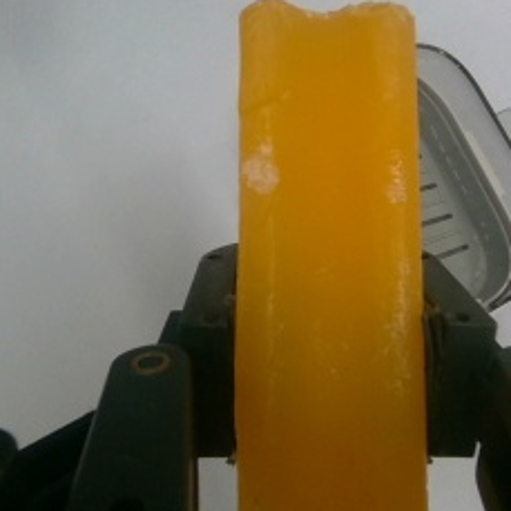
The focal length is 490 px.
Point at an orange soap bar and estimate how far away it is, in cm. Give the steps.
Position in the image: (329, 300)
Endpoints: (239, 262), (420, 262)
Size in pixels = 420 − 239 = 181 px
Physical size ≈ 2.9 cm
Distance = focal length × physical size / size in pixels = 490 × 2.9 / 181 = 7.9 cm
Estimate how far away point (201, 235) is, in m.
0.243
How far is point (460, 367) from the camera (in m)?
0.075
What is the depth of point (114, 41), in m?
0.269
